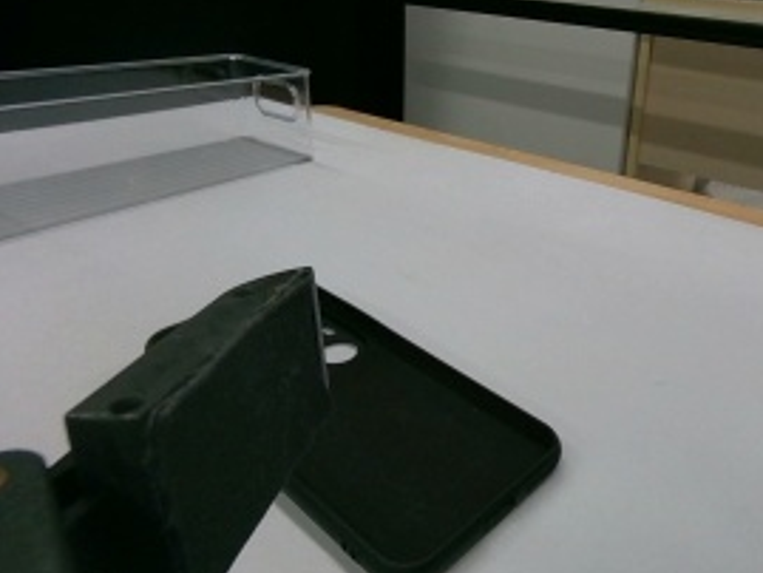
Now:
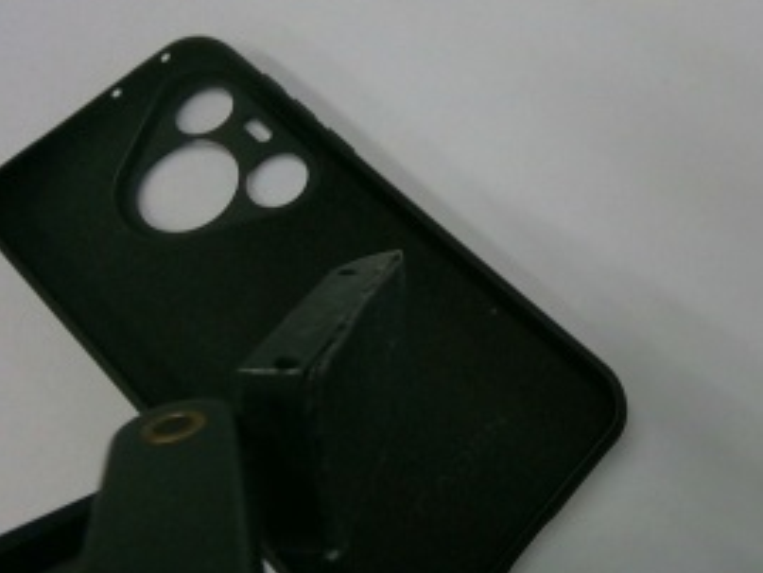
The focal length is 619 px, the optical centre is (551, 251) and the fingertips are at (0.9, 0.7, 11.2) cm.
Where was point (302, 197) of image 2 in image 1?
[353, 359]
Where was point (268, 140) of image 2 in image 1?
[333, 335]
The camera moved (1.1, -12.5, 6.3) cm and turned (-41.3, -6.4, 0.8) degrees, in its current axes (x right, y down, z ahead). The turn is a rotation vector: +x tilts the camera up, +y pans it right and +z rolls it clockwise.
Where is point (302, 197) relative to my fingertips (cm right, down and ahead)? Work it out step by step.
Same point in image 1: (353, 359)
Lens distortion: small
Without the rotation = (353, 359) rotated by (41.3, 6.4, -0.8) degrees = (404, -120)
Disparity in y = -120 - 197 = -317 px
Pixels from centre = -120 - 251 = -371 px
Depth = (focal length * move down - pixels from centre * move ahead) / disparity = (619 * (-12.5) - (-371) * 6.3) / (-317) = (-7737.5 - (-2337.3)) / (-317) = -5400.2 / (-317) = 17.0 cm
Right of the camera = (x - centre x) * depth / focal length = (302 - 551) * 17.0 / 619 = -6.8 cm
Down from the camera = (y - centre y) * depth / focal length = (197 - 251) * 17.0 / 619 = -1.5 cm
From the fingertips = (right, down, depth) - fingertips = (-6.8, -1.5, 17.0) - (0.9, 0.7, 11.2) = (-7.7, -2.2, 5.8) cm
Is that point where the fingertips would close? no
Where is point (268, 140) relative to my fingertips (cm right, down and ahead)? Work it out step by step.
Same point in image 1: (333, 335)
Lens distortion: small
Without the rotation = (333, 335) rotated by (41.3, 6.4, -0.8) degrees = (377, -151)
Disparity in y = -151 - 140 = -291 px
Pixels from centre = -151 - 251 = -402 px
Depth = (focal length * move down - pixels from centre * move ahead) / disparity = (619 * (-12.5) - (-402) * 6.3) / (-291) = (-7737.5 - (-2532.6)) / (-291) = -5204.9 / (-291) = 17.9 cm
Right of the camera = (x - centre x) * depth / focal length = (268 - 551) * 17.9 / 619 = -8.2 cm
Down from the camera = (y - centre y) * depth / focal length = (140 - 251) * 17.9 / 619 = -3.2 cm
From the fingertips = (right, down, depth) - fingertips = (-8.2, -3.2, 17.9) - (0.9, 0.7, 11.2) = (-9.1, -3.9, 6.7) cm
Is that point where the fingertips would close? no
